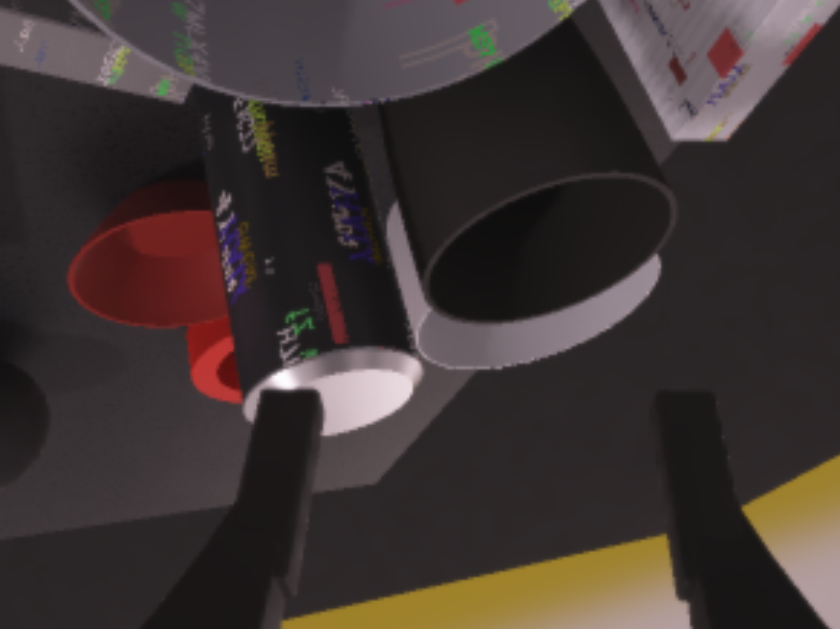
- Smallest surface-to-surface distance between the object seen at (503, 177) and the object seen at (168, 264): 6.6 cm
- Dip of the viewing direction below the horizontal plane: 27 degrees
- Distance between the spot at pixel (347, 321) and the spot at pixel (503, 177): 5.9 cm
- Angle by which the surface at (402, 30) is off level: 83 degrees
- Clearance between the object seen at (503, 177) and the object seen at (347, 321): 0.6 cm
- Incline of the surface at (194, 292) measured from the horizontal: 58 degrees
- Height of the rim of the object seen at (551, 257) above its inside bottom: 10.3 cm
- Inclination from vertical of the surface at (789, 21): 89 degrees
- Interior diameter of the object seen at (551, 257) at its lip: 8.1 cm
